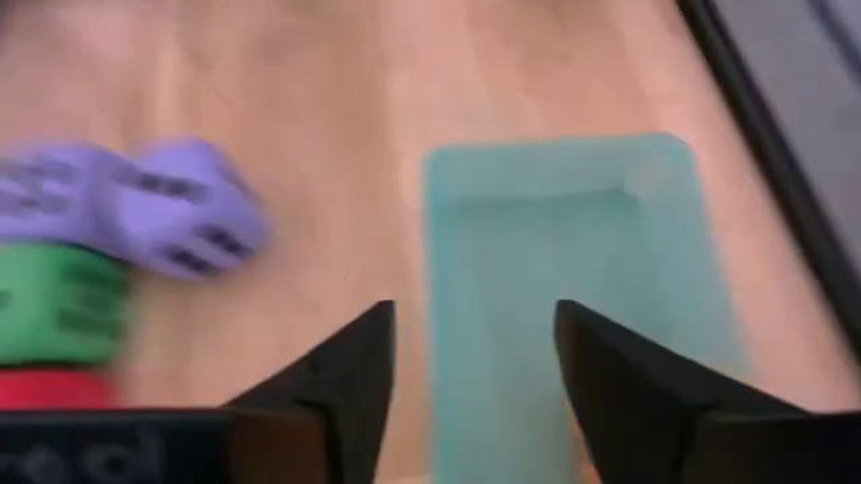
remaining end effector advance to the purple die located at (193, 221) (mm): 180
wrist-cam vertical offset from the tool axis to the red die located at (34, 389) (mm; count down as positive): 126
range to the red die located at (34, 389) (mm): 271
the purple die located at (193, 221) left/right of gripper: left
the red die located at (34, 389) side relative to gripper (left/right): left
